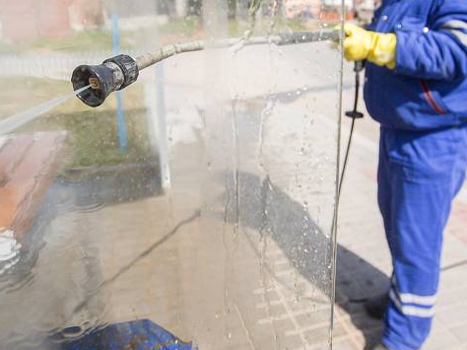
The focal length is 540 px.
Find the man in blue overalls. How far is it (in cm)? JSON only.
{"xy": [427, 105], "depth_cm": 189.5}
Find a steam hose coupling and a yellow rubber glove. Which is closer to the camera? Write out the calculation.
Steam hose coupling: at (104, 78), depth ≈ 108.1 cm
Yellow rubber glove: at (369, 45), depth ≈ 181.1 cm
Compare the depths: 108.1 < 181.1
Answer: steam hose coupling
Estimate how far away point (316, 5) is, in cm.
119.2
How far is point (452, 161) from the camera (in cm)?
195.9
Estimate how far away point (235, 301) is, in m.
1.459
